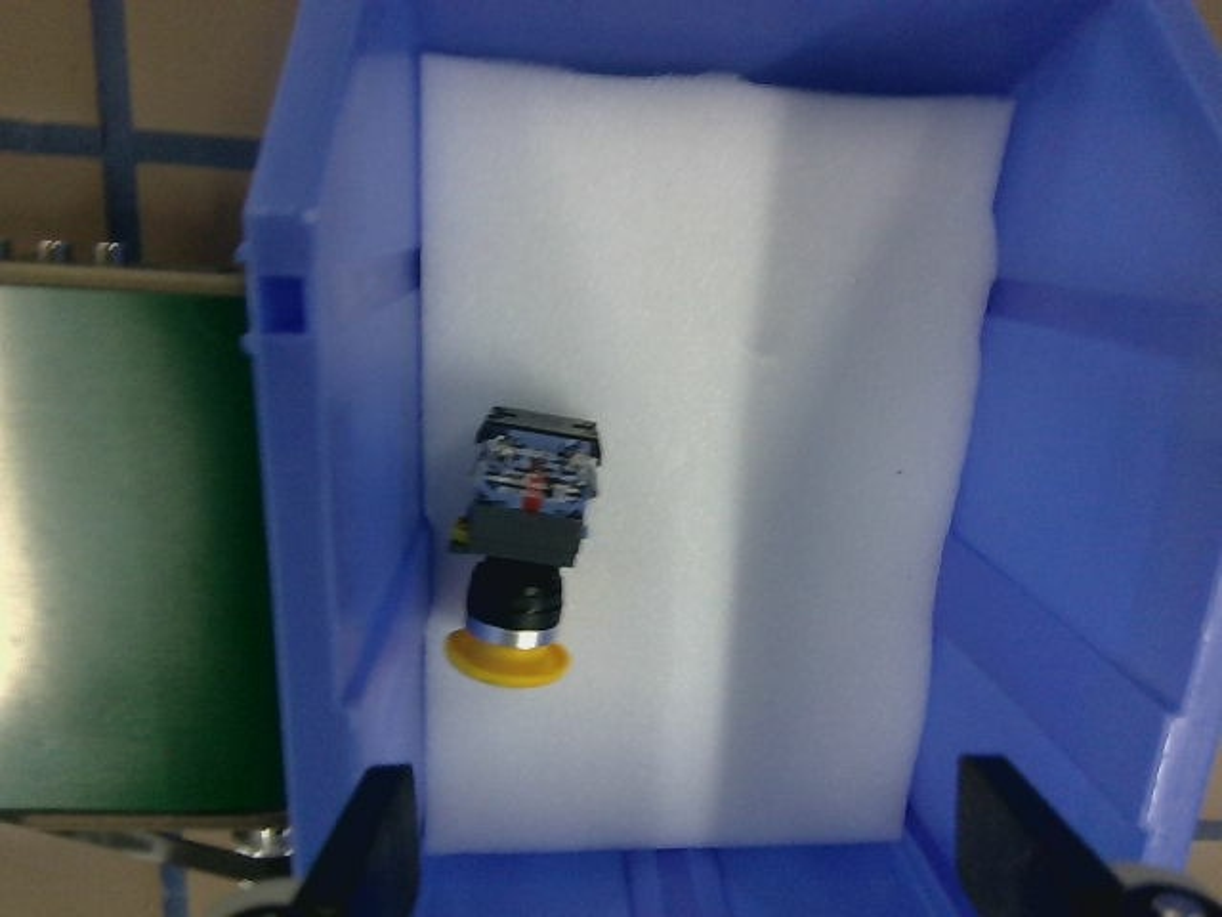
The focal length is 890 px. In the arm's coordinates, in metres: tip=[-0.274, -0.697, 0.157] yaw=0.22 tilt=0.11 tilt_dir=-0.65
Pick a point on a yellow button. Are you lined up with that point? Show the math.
Yellow button: pixel (520, 554)
Spot straight below the gripper: (621, 554)
Offset right in the picture ≈ -0.031 m
Offset up in the picture ≈ 0.012 m
Picture right, in the arm's axes = (cos(yaw), sin(yaw)) = (cos(0.22), sin(0.22)) = (0.976, 0.218)
Picture up, in the arm's axes = (-sin(yaw), cos(yaw)) = (-0.218, 0.976)
Move = offset right × picture right + offset up × picture up = -0.031 × (0.976, 0.218) + 0.012 × (-0.218, 0.976) = (-0.033, 0.005) m
New position = tip + move = (-0.274, -0.697) + (-0.033, 0.005) = (-0.307, -0.692) m
Length of the move = √((-0.033)² + 0.005²) = 0.033 m
Lined up (within 0.02 m)? 0.033 ≥ 0.02, so no
